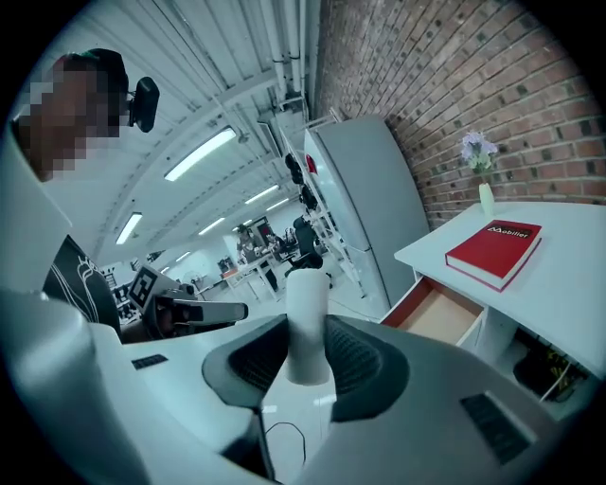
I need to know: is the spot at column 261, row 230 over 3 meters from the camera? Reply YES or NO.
YES
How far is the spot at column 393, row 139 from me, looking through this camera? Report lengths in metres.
0.77
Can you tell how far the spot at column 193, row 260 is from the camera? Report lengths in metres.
3.82
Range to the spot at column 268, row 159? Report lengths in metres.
3.12
